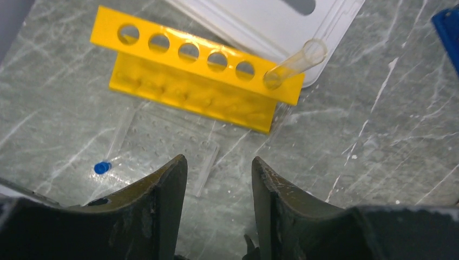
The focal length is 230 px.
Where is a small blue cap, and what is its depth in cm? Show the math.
Position in the image: (101, 167)
Opposite edges: (94, 171), (110, 163)
Span in the image = √((110 − 94)² + (171 − 163)²) = 18 px
True span ≈ 1.8 cm
Depth = focal length × true span ÷ span in the image = 230 × 1.8 ÷ 18 = 23.0 cm
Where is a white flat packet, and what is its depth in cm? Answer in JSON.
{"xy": [270, 26], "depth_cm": 33.4}
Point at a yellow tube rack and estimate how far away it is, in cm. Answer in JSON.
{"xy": [184, 81], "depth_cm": 31.9}
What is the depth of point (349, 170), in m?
0.374
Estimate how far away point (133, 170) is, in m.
0.332
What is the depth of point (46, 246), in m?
0.039
